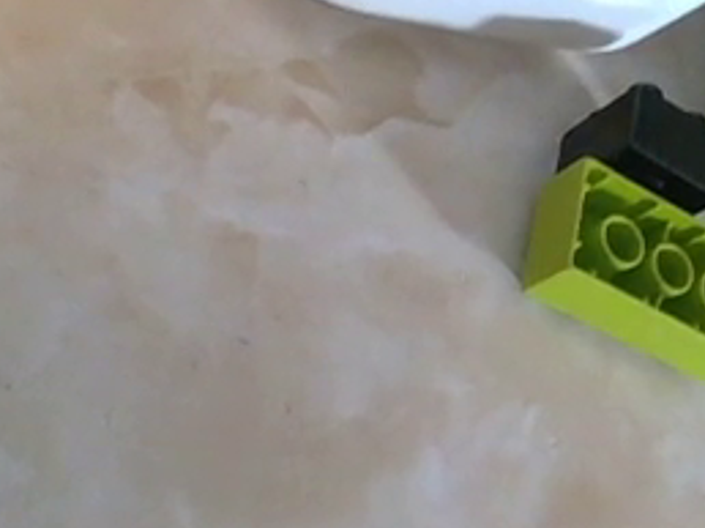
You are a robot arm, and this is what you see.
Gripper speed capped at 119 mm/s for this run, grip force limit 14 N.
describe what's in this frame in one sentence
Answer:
A lime green toy brick lies on its side next to a black block at the right of a mottled beige surface, with part of a smooth white object at the top edge.
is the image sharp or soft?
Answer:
a bit soft and blurry
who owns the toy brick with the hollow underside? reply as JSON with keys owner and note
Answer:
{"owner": null, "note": "can't tell from the photo"}
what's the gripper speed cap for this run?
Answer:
119 mm/s
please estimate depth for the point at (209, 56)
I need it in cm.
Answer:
~24.4 cm.
